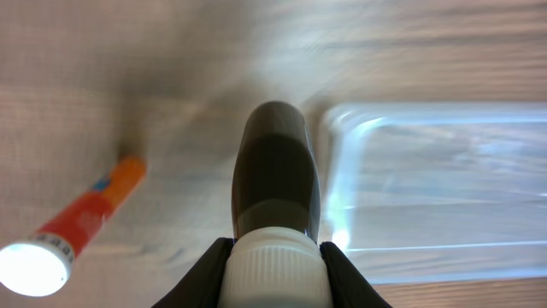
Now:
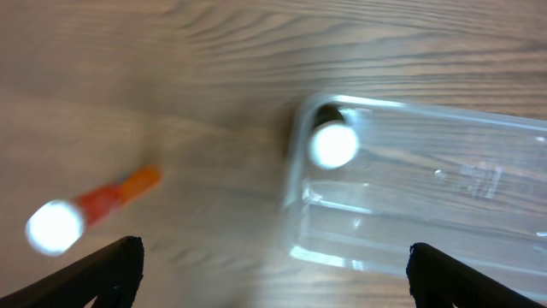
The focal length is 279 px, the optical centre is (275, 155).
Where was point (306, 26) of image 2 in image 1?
out of view
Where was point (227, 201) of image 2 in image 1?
[229, 191]
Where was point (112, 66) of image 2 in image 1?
[60, 30]
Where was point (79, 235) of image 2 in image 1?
[65, 274]
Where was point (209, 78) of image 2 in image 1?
[198, 45]
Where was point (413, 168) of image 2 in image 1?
[429, 141]
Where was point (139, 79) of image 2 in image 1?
[103, 48]
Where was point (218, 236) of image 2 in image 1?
[220, 230]
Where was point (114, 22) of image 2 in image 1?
out of view
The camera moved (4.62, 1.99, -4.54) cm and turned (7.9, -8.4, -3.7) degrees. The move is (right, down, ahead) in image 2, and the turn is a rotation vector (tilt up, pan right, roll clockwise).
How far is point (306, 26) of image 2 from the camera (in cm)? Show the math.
Match in image 1: out of view, so can't triangulate
Estimated depth ≈ 28.0 cm
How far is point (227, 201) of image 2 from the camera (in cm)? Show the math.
Match in image 1: (229, 191)
Lens distortion: small
Corrected for the turn = (229, 191) rotated by (-7.9, 8.4, 3.7) degrees = (266, 229)
Shift in x = 266 - 227 = 39 px
Pixels from centre = 266 - 275 = -9 px
Depth = (focal length · move right - pixels from centre · move ahead) / shift = (279 · 4.62 - (-9) · (-4.54)) / 39 = (1288.98 - 40.86) / 39 = 1248.12 / 39 = 32.0 cm
